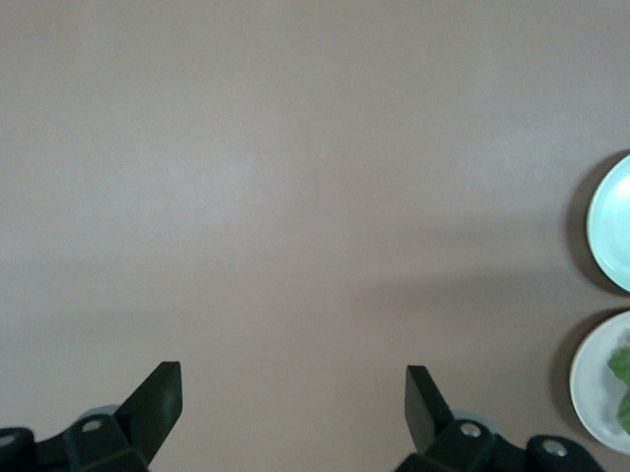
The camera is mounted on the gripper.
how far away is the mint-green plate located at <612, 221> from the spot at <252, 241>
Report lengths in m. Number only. 0.468
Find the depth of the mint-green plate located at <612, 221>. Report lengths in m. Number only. 0.485
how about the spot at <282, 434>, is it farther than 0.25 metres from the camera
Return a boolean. True
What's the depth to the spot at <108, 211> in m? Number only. 0.519
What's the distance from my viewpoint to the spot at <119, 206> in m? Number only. 0.518
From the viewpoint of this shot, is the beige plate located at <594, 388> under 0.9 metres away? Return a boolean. True
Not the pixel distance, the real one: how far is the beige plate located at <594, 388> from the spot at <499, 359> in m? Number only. 0.129
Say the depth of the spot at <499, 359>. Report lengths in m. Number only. 0.516
